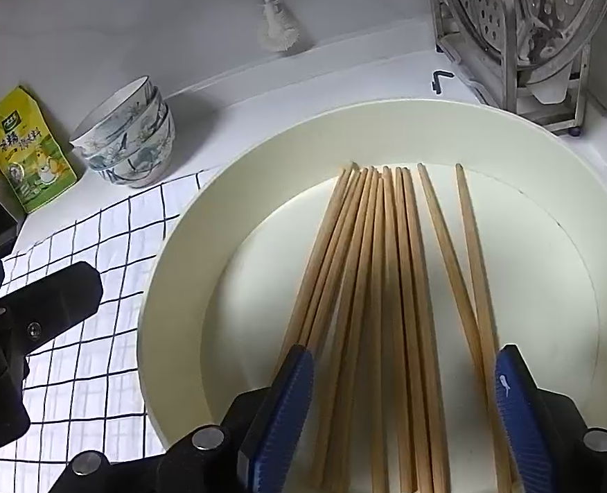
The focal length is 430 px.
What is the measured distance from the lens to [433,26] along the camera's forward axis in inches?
18.25

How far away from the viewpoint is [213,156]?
482 mm

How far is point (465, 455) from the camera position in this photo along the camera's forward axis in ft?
0.627

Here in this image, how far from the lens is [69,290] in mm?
125

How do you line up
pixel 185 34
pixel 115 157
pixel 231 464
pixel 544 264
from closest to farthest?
1. pixel 231 464
2. pixel 544 264
3. pixel 115 157
4. pixel 185 34

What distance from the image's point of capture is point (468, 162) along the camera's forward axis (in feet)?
0.993

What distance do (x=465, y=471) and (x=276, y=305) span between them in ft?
0.538

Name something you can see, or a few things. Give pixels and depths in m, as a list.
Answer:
- round cream tray [603,231]: 0.201 m

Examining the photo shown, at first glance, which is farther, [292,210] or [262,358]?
[292,210]

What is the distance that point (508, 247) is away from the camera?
257mm

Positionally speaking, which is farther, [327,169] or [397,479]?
[327,169]

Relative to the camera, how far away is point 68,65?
483mm

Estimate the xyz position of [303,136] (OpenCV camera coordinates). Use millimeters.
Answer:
(-2, -84, 322)

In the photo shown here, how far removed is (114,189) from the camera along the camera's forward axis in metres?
0.523

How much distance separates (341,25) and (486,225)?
33.9 cm

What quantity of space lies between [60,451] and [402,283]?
0.334 metres

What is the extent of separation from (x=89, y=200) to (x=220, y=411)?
40.9cm

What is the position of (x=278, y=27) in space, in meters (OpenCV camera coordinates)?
(-0.042, -0.257, 0.459)
